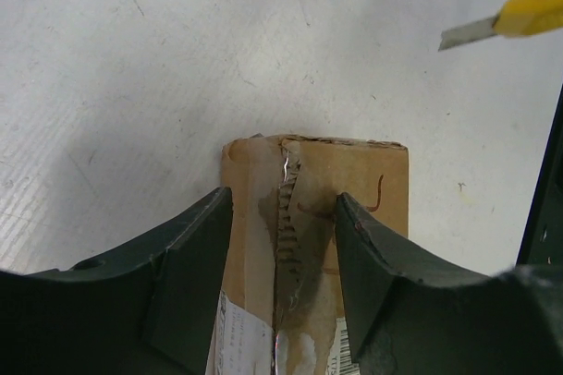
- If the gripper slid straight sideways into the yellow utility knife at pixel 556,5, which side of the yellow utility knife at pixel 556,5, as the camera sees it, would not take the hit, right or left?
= right
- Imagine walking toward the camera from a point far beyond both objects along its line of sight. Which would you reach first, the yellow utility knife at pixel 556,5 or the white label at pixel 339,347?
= the white label
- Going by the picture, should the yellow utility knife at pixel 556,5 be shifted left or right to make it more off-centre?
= right
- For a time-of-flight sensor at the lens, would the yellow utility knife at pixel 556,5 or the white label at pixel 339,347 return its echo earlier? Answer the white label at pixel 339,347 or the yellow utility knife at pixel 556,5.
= the yellow utility knife
